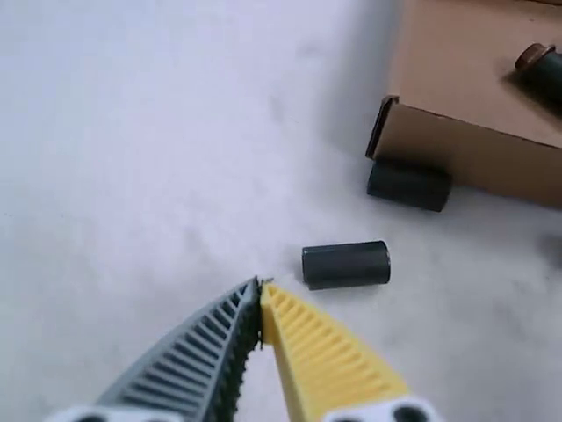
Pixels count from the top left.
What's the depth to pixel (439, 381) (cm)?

about 15 cm

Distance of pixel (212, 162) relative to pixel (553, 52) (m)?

about 0.18 m

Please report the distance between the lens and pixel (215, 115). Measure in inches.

about 8 in

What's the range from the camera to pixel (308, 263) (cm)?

about 16 cm

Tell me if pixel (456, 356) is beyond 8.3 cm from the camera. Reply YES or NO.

YES

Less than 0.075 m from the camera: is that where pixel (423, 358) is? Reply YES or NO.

NO

